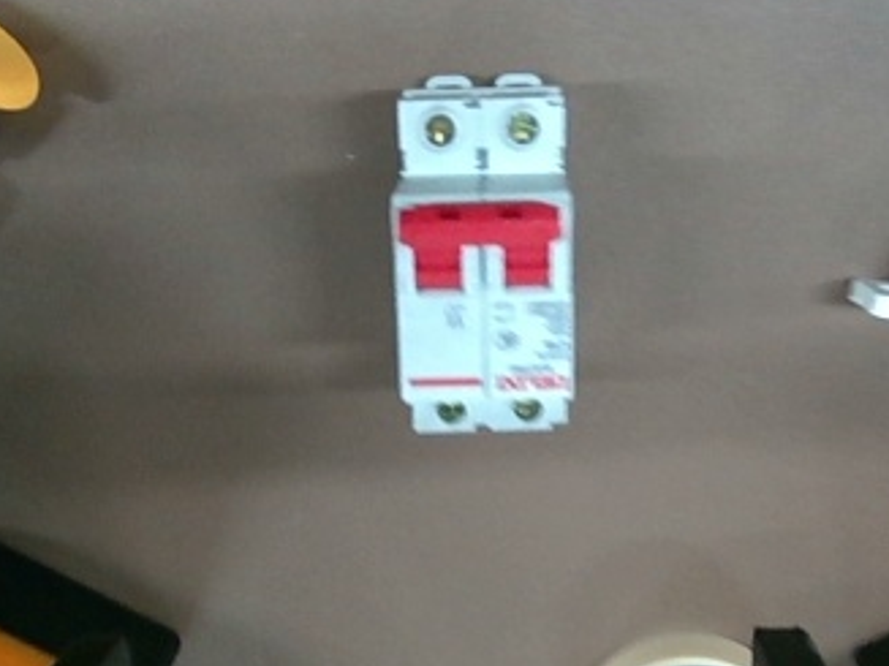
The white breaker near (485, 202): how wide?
3 cm
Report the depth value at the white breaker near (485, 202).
21 cm
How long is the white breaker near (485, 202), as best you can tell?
8 cm
